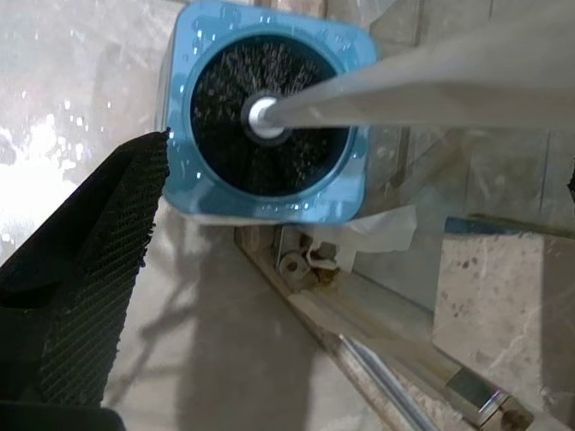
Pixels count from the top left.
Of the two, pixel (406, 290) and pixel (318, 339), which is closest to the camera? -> Pixel (406, 290).
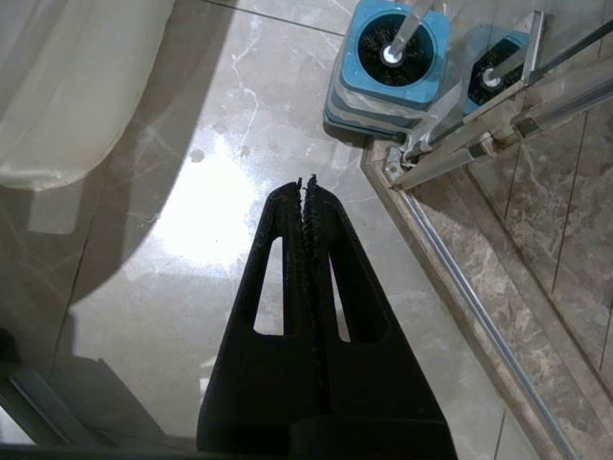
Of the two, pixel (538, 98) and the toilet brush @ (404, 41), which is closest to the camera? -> Pixel (538, 98).
